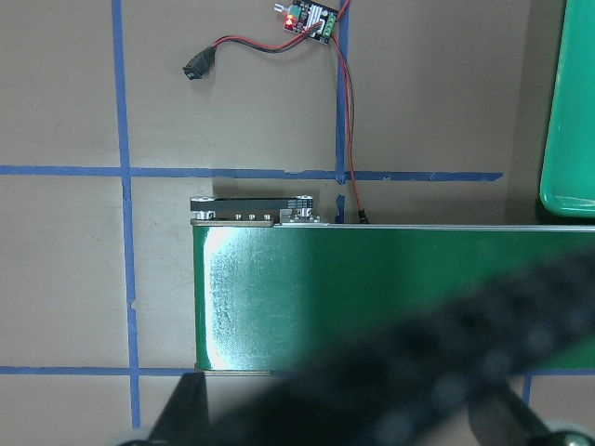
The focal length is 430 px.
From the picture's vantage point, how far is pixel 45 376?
1.694 ft

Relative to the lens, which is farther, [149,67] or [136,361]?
[136,361]

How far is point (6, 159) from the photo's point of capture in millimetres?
476

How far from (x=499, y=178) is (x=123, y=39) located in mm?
441

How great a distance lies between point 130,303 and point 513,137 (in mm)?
477

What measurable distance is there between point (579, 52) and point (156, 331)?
0.569 metres

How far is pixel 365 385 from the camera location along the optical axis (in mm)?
151

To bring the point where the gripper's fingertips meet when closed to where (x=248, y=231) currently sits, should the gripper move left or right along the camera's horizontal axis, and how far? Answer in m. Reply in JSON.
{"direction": "left", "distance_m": 0.062}

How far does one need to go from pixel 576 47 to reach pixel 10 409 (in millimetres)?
776

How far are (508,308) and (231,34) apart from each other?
1.260ft

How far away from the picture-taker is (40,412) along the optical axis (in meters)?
0.524

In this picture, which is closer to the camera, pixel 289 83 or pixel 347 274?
pixel 347 274

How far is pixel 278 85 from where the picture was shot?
1.542 ft

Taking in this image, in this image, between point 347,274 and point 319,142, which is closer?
point 347,274

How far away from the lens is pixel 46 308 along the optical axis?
503mm

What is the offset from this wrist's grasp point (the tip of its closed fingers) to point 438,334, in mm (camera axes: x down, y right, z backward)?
(-8, 50, -34)

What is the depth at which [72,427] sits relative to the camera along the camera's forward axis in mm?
528

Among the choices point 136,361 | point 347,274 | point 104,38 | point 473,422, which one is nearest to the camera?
point 473,422

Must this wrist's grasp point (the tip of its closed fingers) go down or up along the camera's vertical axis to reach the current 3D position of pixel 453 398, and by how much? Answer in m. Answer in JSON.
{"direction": "down", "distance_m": 0.019}

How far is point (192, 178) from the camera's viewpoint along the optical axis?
1.587 feet

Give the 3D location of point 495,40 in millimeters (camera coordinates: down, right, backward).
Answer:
(-200, 211, -466)

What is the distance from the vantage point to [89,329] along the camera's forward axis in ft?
1.667

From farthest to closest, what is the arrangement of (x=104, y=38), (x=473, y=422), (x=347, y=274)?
(x=104, y=38) > (x=347, y=274) > (x=473, y=422)

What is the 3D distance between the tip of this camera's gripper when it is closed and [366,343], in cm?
2.6

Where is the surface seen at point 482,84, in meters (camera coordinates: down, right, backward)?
(-0.155, 0.201, -0.473)

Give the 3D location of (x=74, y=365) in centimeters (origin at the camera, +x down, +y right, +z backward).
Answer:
(16.9, -26.9, -51.5)
